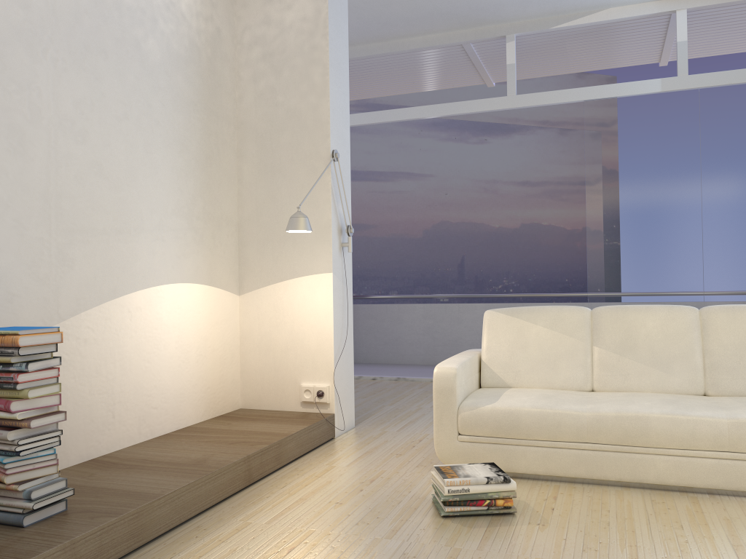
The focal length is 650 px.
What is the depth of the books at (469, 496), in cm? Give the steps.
Endpoints: (434, 490), (516, 497)
Physical span ≈ 36.7 cm
Span in pixels = √((516 - 434)² + (497 - 490)²) = 82 px
Depth = focal length · physical span / span in pixels = 650 · 36.7 / 82 = 290.9 cm
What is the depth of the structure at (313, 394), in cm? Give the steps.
Endpoints: (300, 392), (329, 394)
Physical span ≈ 19.0 cm
Span in pixels = √((329 - 300)² + (394 - 392)²) = 29 px
Depth = focal length · physical span / span in pixels = 650 · 19.0 / 29 = 425.9 cm
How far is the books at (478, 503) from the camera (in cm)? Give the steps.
Endpoints: (435, 503), (513, 507)
Physical span ≈ 34.7 cm
Span in pixels = √((513 - 435)² + (507 - 503)²) = 78 px
Depth = focal length · physical span / span in pixels = 650 · 34.7 / 78 = 289.2 cm
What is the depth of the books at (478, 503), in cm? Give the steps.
Endpoints: (444, 503), (513, 502)
Physical span ≈ 30.5 cm
Span in pixels = √((513 - 444)² + (503 - 502)²) = 69 px
Depth = focal length · physical span / span in pixels = 650 · 30.5 / 69 = 287.3 cm
